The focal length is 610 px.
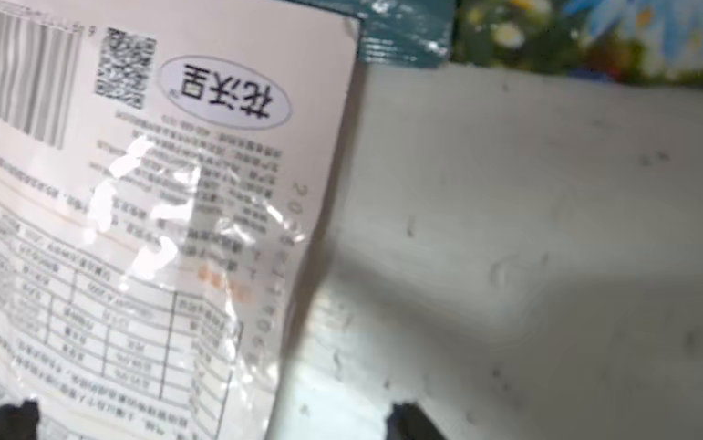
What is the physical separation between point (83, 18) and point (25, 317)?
0.08 m

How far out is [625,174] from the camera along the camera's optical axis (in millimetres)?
115

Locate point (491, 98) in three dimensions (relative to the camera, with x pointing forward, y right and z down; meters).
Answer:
(0.118, 0.024, -0.021)

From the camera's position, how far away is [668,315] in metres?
0.12

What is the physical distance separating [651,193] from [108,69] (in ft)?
0.36

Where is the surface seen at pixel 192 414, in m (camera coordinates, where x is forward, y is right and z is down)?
(0.151, -0.038, 0.042)

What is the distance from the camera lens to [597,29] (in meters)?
0.11

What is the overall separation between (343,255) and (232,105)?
1.45 inches

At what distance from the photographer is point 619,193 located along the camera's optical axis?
11.5 cm

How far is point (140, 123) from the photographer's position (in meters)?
0.14

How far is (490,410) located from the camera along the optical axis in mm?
131

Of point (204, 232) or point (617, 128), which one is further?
point (204, 232)

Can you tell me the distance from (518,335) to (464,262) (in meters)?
0.01

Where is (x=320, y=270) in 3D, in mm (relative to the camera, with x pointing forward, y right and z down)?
(136, -8, 9)

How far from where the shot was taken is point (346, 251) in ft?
0.44

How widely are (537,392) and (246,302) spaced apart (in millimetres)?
57

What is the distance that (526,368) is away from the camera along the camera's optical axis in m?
0.13

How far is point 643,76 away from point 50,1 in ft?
0.42

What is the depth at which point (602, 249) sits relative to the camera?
0.12 m
